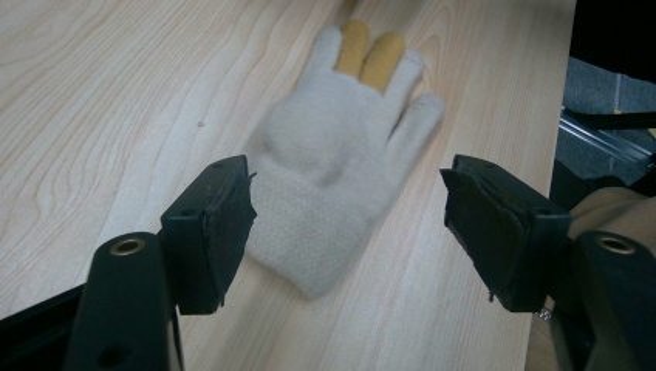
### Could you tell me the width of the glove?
about 3.6 inches

